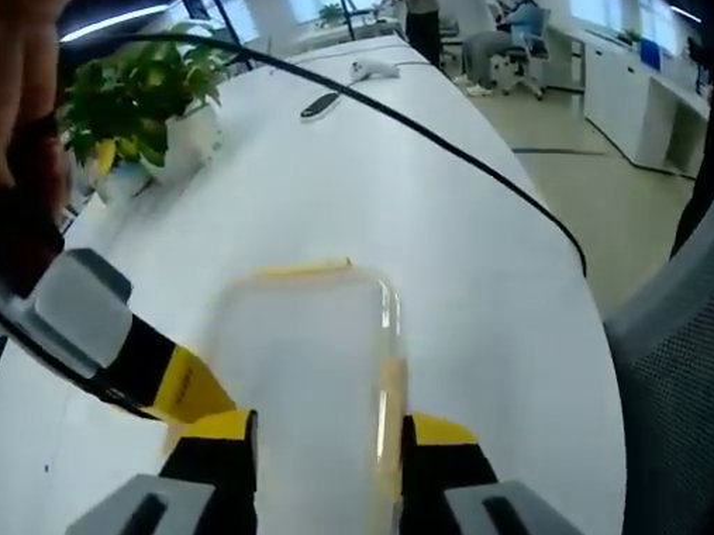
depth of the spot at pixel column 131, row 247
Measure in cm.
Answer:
Roughly 39.1 centimetres from the viewpoint.
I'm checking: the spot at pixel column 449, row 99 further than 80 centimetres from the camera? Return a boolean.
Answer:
false
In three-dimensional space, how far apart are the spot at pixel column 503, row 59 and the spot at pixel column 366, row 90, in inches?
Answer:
roughly 108.3 inches
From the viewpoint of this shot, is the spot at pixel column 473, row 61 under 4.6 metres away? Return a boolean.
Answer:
true
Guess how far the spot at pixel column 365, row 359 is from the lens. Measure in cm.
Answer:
20.2 centimetres, roughly.
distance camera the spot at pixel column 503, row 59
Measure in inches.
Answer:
It's 85.0 inches away.
